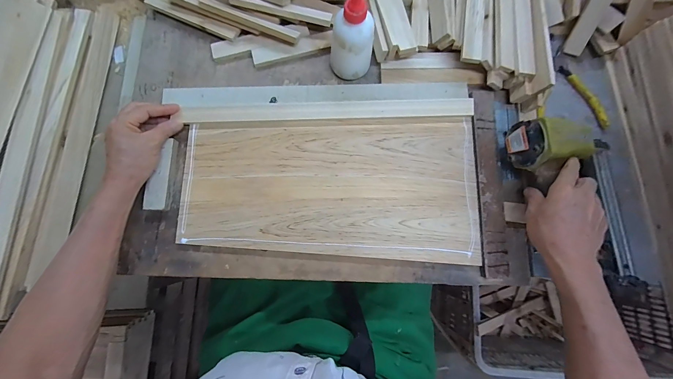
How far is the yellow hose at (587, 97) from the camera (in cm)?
45.8
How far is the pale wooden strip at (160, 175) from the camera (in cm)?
41.3
